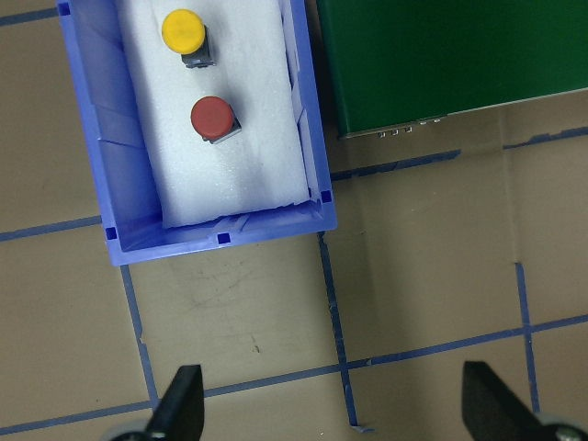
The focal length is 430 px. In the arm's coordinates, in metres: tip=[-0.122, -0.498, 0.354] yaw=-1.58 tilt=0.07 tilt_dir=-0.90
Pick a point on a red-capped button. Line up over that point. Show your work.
Red-capped button: pixel (211, 117)
Where the gripper would land: (292, 250)
Gap right in the picture ≈ -0.075 m
Gap up in the picture ≈ 0.141 m
Picture right, in the arm's axes = (cos(yaw), sin(yaw)) = (cos(-1.58), sin(-1.58)) = (-0.009, -1.000)
Picture up, in the arm's axes = (-sin(yaw), cos(yaw)) = (1.000, -0.009)
Move = gap right × picture right + gap up × picture up = -0.075 × (-0.009, -1.000) + 0.141 × (1.000, -0.009) = (0.142, 0.074) m
Target = tip + move = (-0.122, -0.498) + (0.142, 0.074) = (0.020, -0.424) m
Distance to move = √(0.142² + 0.074²) = 0.160 m
Already lined up (within 0.02 m)? 0.160 ≥ 0.02, so no
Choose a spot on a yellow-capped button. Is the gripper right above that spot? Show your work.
Yellow-capped button: pixel (183, 31)
Where the gripper would land: (292, 250)
Gap right in the picture ≈ -0.098 m
Gap up in the picture ≈ 0.216 m
Picture right, in the arm's axes = (cos(yaw), sin(yaw)) = (cos(-1.58), sin(-1.58)) = (-0.009, -1.000)
Picture up, in the arm's axes = (-sin(yaw), cos(yaw)) = (1.000, -0.009)
Move = gap right × picture right + gap up × picture up = -0.098 × (-0.009, -1.000) + 0.216 × (1.000, -0.009) = (0.217, 0.096) m
Target = tip + move = (-0.122, -0.498) + (0.217, 0.096) = (0.095, -0.402) m
Distance to move = √(0.217² + 0.096²) = 0.237 m
Lined up (within 0.02 m)? 0.237 ≥ 0.02, so no
